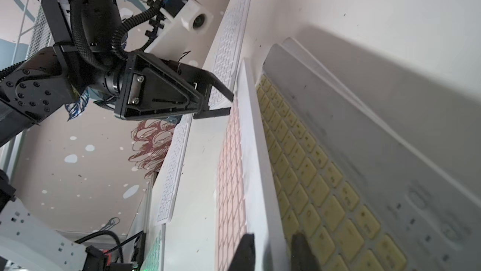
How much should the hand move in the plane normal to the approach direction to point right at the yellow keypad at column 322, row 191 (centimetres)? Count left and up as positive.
(-3.0, -2.6)
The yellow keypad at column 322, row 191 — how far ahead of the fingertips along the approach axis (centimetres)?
5.3
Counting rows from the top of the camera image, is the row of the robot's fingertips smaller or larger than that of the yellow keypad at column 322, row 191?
larger
